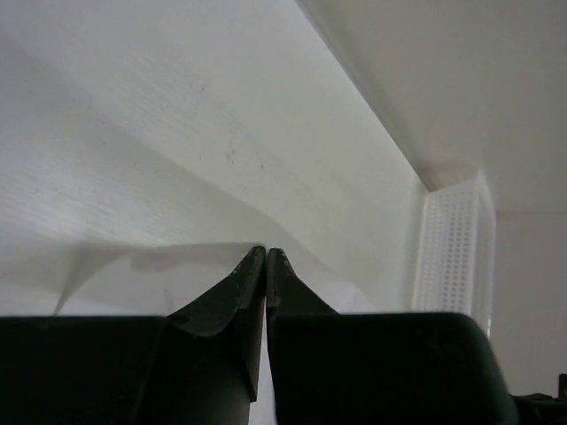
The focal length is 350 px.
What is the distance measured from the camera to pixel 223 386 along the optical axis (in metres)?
0.06

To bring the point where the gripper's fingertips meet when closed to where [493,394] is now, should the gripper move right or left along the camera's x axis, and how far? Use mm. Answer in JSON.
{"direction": "right", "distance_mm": 24}

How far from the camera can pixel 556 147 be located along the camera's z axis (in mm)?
545

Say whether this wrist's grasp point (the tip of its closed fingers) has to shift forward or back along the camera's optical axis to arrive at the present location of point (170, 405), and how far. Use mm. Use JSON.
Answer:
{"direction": "back", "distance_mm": 113}

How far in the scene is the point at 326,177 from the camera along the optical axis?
1.402ft

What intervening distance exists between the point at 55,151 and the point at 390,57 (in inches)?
16.76

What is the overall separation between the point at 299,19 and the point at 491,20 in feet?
0.70

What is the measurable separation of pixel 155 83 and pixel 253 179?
120 mm

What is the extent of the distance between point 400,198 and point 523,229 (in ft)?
1.28

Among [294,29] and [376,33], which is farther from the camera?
[376,33]

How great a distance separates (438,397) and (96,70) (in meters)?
0.25

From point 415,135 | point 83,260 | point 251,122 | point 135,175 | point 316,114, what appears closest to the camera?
point 83,260

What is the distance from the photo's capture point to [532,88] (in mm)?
448

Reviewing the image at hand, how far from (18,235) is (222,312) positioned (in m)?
0.17

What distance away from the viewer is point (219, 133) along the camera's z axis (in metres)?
0.30

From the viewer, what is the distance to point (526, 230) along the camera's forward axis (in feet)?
2.55

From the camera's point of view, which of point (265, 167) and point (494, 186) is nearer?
point (265, 167)

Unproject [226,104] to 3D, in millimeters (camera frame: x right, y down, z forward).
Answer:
(-44, -99, 302)

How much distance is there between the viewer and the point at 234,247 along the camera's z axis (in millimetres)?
310

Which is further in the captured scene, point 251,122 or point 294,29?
point 294,29

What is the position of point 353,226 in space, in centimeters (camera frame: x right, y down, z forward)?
(10.5, 1.2, 47.8)

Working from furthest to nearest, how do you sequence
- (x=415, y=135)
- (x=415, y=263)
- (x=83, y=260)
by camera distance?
(x=415, y=263), (x=415, y=135), (x=83, y=260)

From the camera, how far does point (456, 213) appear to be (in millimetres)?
654

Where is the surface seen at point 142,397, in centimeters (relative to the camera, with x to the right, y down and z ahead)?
(-1.2, 1.6, 3.0)

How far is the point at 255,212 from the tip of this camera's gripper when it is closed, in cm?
18.3

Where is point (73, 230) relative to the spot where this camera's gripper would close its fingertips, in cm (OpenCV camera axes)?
(-12.0, -0.9, 6.0)

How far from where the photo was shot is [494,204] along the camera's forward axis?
780 millimetres
